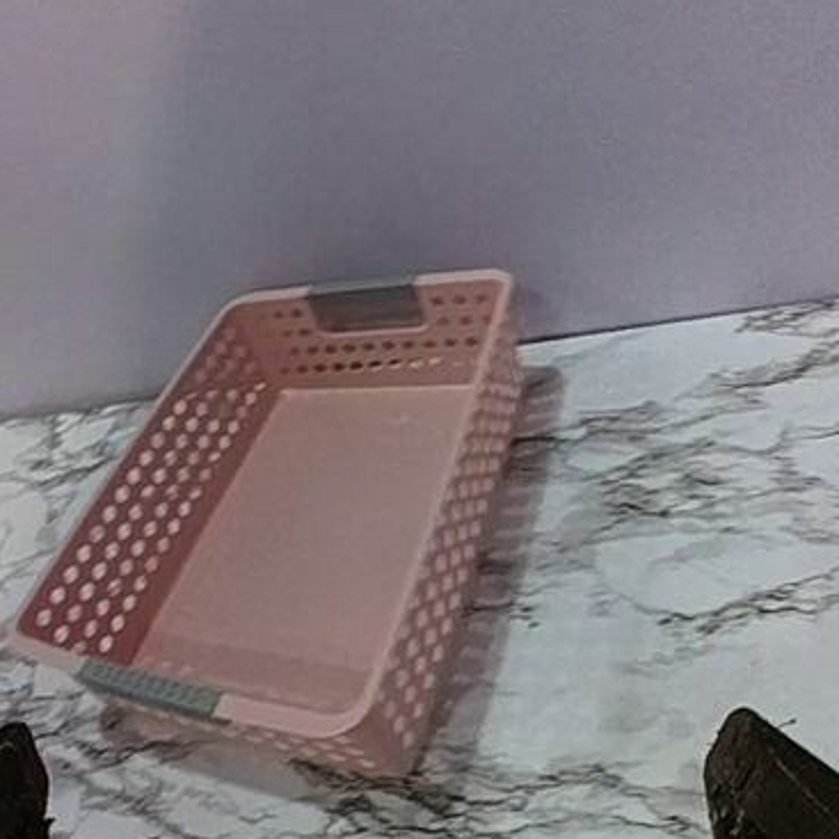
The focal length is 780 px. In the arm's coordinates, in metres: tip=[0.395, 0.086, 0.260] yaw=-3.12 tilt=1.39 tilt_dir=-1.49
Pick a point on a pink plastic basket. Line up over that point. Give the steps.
Pink plastic basket: at (264, 579)
Where the gripper would land: below the image
Offset right in the image: about -0.141 m
Offset up in the image: about 0.244 m
Image right, in the arm's axes = (cos(yaw), sin(yaw)) = (cos(-3.12), sin(-3.12)) = (-1.000, -0.022)
Image up, in the arm's axes = (-sin(yaw), cos(yaw)) = (0.022, -1.000)
Move = offset right * image right + offset up * image up = -0.141 * (-1.000, -0.022) + 0.244 * (0.022, -1.000) = (0.146, -0.241) m
New position = tip + move = (0.395, 0.086) + (0.146, -0.241) = (0.541, -0.155) m
Distance to move = sqrt(0.146^2 + (-0.241)^2) = 0.282 m
Already lined up (within 0.02 m)? 0.282 >= 0.02, so no
